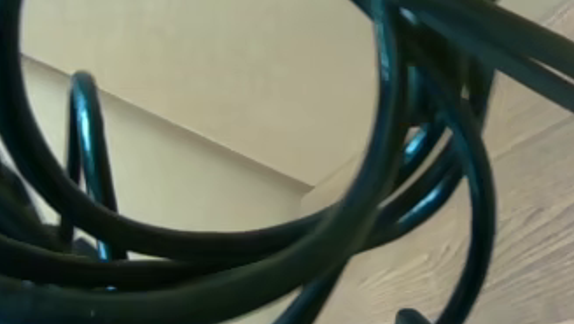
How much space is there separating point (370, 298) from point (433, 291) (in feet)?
0.470

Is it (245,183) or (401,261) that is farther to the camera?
(245,183)

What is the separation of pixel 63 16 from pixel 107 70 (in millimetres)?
130

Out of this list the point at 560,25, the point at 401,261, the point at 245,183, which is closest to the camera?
the point at 560,25

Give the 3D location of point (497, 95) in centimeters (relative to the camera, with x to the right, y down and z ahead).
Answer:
(26.8, -8.5, 71.8)

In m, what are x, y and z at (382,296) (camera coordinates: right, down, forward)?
(0.130, 0.183, 0.788)

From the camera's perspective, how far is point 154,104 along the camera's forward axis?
1.056 meters

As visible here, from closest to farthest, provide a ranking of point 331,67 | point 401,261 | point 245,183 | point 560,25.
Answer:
point 560,25 < point 401,261 < point 331,67 < point 245,183

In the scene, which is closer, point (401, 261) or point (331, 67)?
point (401, 261)

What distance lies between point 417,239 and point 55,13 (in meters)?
0.661

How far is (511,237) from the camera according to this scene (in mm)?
602

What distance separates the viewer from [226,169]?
1178 mm

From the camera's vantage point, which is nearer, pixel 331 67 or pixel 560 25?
pixel 560 25

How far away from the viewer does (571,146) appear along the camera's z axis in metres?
0.573

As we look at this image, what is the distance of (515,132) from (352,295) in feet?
1.158

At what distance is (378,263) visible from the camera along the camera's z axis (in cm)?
83.0

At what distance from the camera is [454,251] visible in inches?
26.85

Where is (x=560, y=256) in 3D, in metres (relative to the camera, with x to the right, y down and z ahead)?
(0.255, 0.087, 0.535)

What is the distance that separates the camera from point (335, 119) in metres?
0.967

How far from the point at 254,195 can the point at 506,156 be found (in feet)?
2.061

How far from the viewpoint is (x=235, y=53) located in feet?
2.911

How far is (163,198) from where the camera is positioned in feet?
3.598

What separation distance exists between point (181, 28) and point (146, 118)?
0.299m
